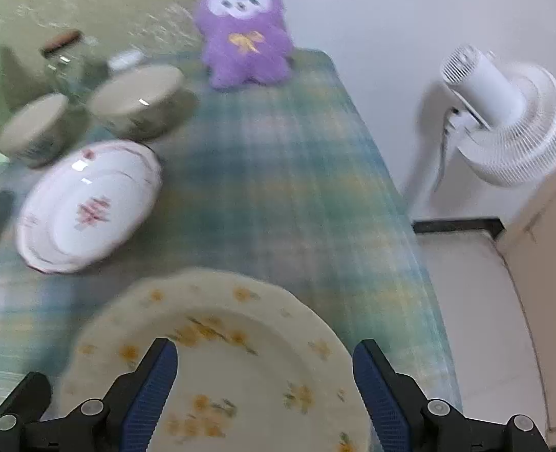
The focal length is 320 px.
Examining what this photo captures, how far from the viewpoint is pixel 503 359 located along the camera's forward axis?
2.770 feet

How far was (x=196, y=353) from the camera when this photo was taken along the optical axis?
205mm

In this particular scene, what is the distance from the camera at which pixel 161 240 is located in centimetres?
28.0

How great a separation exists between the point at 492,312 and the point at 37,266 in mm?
1290

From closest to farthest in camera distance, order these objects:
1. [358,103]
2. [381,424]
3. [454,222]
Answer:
[381,424] < [358,103] < [454,222]

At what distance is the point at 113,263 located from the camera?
0.266 meters

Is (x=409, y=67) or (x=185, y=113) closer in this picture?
(x=185, y=113)

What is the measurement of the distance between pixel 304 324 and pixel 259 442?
0.088 metres

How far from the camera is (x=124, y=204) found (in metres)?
0.299

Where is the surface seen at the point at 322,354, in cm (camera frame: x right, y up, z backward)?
(2.8, -7.8, -17.9)

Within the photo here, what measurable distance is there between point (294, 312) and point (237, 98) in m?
0.336

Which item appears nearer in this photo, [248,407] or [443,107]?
[248,407]

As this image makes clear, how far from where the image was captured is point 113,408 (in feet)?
0.220

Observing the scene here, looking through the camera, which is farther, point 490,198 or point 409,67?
point 490,198

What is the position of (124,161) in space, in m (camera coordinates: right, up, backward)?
(-0.170, 0.076, -0.321)

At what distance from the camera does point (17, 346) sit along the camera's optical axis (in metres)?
0.211

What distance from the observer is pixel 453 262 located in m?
1.082

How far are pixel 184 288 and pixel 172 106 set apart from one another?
23.7 centimetres

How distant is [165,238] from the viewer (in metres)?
0.282

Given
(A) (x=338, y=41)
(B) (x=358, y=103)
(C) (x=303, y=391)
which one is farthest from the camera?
(B) (x=358, y=103)

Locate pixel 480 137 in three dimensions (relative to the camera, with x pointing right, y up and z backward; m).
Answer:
(0.392, 0.182, -0.506)

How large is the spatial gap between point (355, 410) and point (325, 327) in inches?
2.23

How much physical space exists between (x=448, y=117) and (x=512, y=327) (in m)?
0.901
